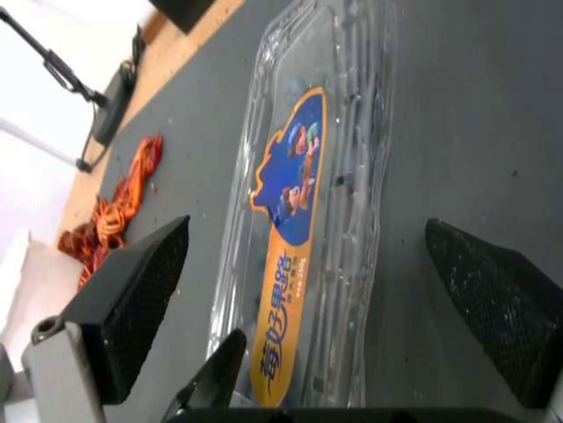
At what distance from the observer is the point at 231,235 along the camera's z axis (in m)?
0.24

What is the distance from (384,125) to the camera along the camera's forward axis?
0.18 m

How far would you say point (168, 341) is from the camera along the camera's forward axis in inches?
10.58

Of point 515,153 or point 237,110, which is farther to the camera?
point 237,110

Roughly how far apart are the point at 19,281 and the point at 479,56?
0.50m

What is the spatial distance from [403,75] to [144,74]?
57.9 cm

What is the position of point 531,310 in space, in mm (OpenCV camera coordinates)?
(61, 17, 69)

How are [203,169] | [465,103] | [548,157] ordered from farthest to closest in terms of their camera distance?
1. [203,169]
2. [465,103]
3. [548,157]

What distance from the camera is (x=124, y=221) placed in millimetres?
401

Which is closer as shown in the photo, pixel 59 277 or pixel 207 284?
pixel 207 284

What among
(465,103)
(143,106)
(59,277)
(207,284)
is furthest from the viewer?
(143,106)

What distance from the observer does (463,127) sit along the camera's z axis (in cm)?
14.8

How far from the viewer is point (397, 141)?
0.17 meters

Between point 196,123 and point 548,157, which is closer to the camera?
point 548,157

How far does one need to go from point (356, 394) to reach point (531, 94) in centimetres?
13.6

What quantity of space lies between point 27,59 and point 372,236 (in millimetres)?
999

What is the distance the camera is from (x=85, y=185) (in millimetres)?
667

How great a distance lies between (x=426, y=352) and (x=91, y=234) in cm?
46.1

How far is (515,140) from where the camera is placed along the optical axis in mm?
131

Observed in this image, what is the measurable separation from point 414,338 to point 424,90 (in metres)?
0.11

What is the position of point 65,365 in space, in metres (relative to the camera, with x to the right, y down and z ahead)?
(-0.047, 0.024, 0.061)

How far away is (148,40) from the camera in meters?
0.64

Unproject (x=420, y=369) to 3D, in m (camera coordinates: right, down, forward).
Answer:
(0.064, 0.053, 0.131)
